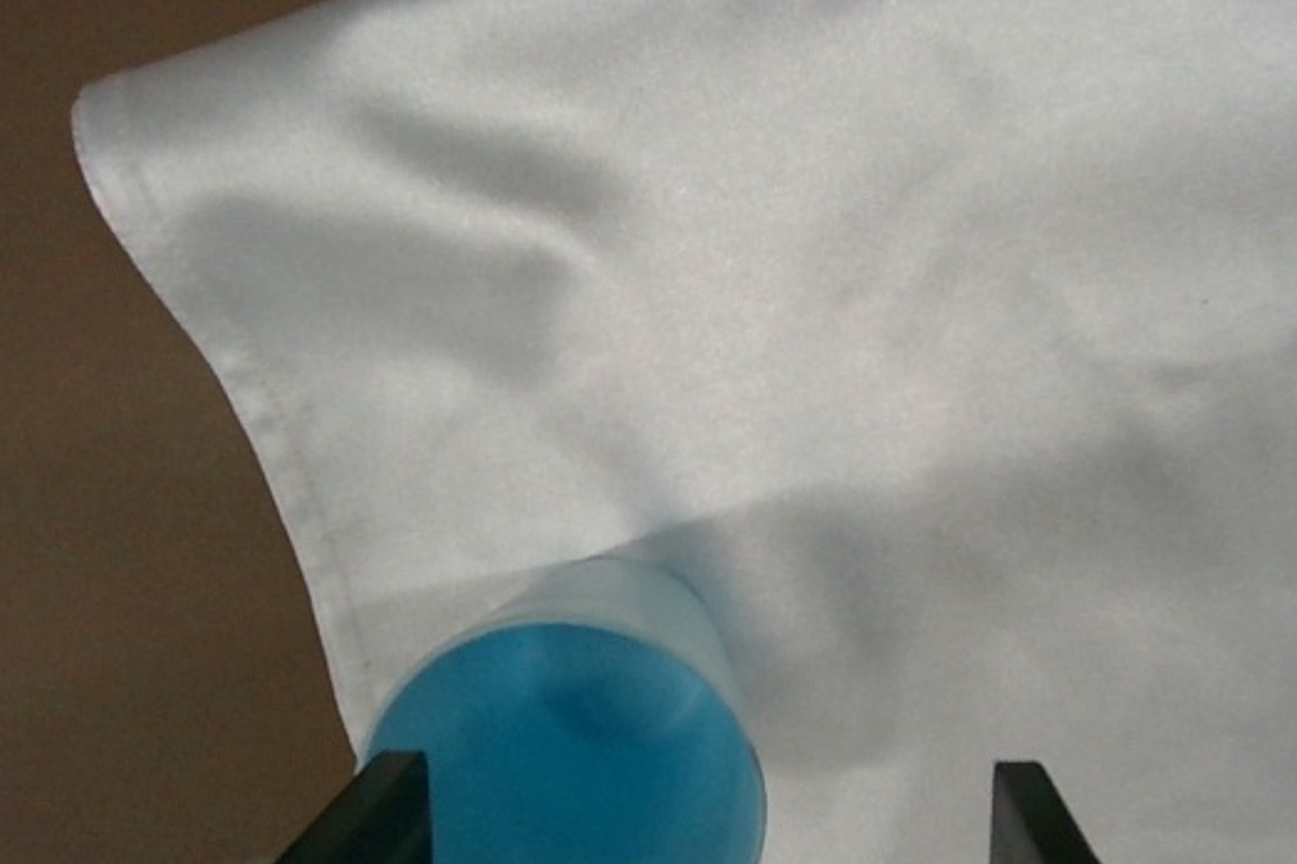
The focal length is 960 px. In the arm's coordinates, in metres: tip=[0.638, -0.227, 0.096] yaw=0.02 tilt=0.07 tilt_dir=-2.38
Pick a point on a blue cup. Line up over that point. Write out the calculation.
Blue cup: at (597, 788)
Spot straight below the gripper: (751, 627)
Gap right in the image ≈ -0.039 m
Gap up in the image ≈ -0.035 m
Image right, in the arm's axes = (cos(yaw), sin(yaw)) = (cos(0.02), sin(0.02)) = (1.000, 0.020)
Image up, in the arm's axes = (-sin(yaw), cos(yaw)) = (-0.020, 1.000)
Move = gap right × image right + gap up × image up = -0.039 × (1.000, 0.020) + (-0.035) × (-0.020, 1.000) = (-0.038, -0.036) m
Target = tip + move = (0.638, -0.227) + (-0.038, -0.036) = (0.600, -0.263) m
Length of the move = √((-0.038)² + (-0.036)²) = 0.052 m
Lined up to begin with (within 0.02 m)? 0.052 ≥ 0.02, so no
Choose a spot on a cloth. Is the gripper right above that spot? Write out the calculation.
Cloth: at (1003, 256)
Spot straight below the gripper: (751, 627)
Gap right in the image ≈ 0.066 m
Gap up in the image ≈ 0.096 m
Image right, in the arm's axes = (cos(yaw), sin(yaw)) = (cos(0.02), sin(0.02)) = (1.000, 0.020)
Image up, in the arm's axes = (-sin(yaw), cos(yaw)) = (-0.020, 1.000)
Move = gap right × image right + gap up × image up = 0.066 × (1.000, 0.020) + 0.096 × (-0.020, 1.000) = (0.064, 0.097) m
Target = tip + move = (0.638, -0.227) + (0.064, 0.097) = (0.702, -0.130) m
Length of the move = √(0.064² + 0.097²) = 0.116 m
Lined up (within 0.02 m)? 0.116 ≥ 0.02, so no
